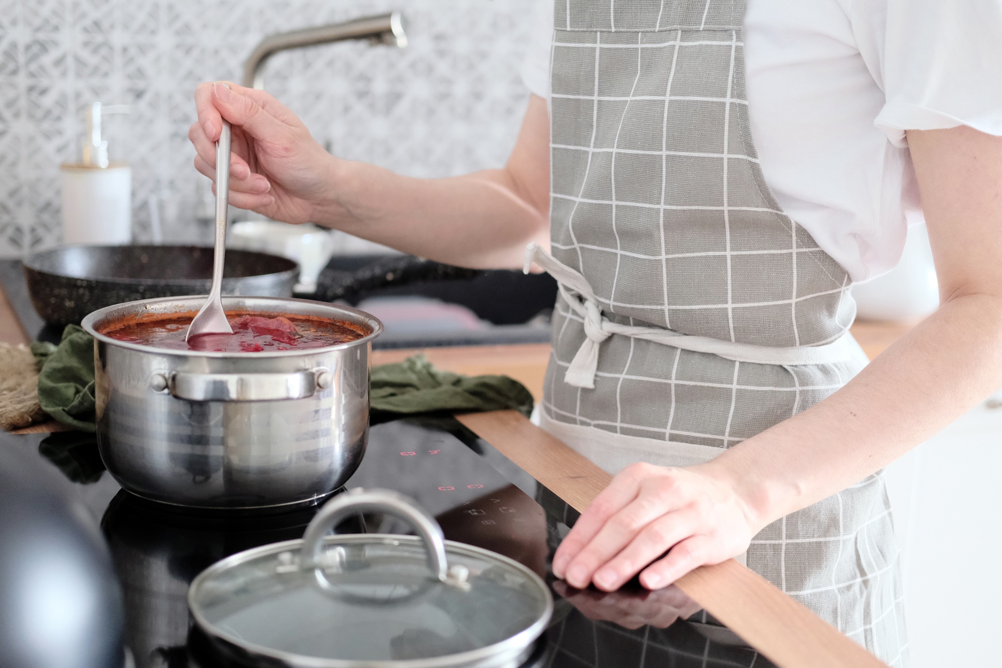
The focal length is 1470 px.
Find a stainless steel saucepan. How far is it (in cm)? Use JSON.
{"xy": [232, 411], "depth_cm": 92.0}
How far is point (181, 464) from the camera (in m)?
0.94
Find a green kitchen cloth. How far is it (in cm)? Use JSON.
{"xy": [384, 389], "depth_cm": 126.1}
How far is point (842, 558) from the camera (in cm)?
118.4
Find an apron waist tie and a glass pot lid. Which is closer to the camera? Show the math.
Apron waist tie: pixel (661, 335), depth: about 120.0 cm
Glass pot lid: pixel (371, 598), depth: about 83.1 cm
Compare the depths: 83.1 < 120.0
Closer: glass pot lid
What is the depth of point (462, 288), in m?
2.01
